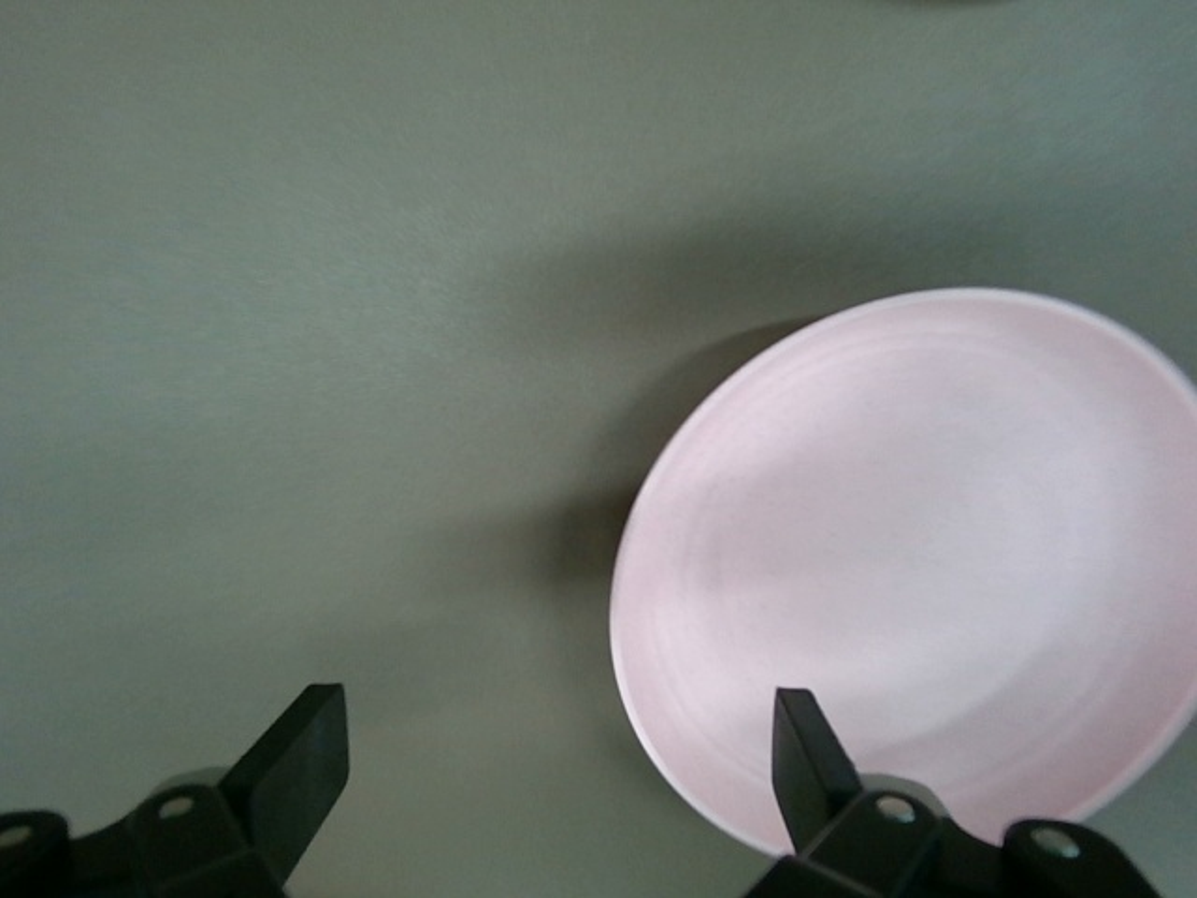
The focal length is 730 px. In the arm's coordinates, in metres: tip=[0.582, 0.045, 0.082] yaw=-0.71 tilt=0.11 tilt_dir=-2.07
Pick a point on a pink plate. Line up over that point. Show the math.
Pink plate: at (924, 519)
Spot straight below the gripper: (568, 583)
Gap right in the picture ≈ 0.123 m
Gap up in the picture ≈ 0.021 m
Picture right, in the arm's axes = (cos(yaw), sin(yaw)) = (cos(-0.71), sin(-0.71)) = (0.758, -0.652)
Picture up, in the arm's axes = (-sin(yaw), cos(yaw)) = (0.652, 0.758)
Move = gap right × picture right + gap up × picture up = 0.123 × (0.758, -0.652) + 0.021 × (0.652, 0.758) = (0.107, -0.064) m
Goal = tip + move = (0.582, 0.045) + (0.107, -0.064) = (0.689, -0.019) m
Distance to move = √(0.107² + (-0.064)²) = 0.125 m
Lined up to begin with (within 0.02 m)? 0.125 ≥ 0.02, so no
